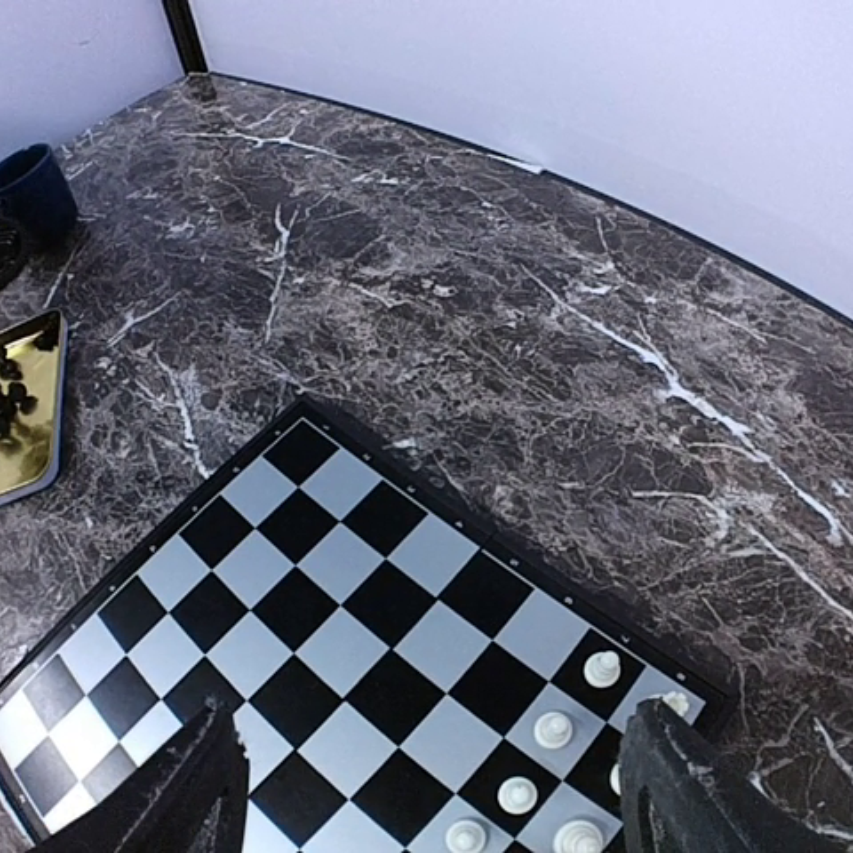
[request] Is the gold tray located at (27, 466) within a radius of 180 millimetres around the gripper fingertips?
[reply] nope
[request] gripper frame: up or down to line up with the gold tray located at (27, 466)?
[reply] down
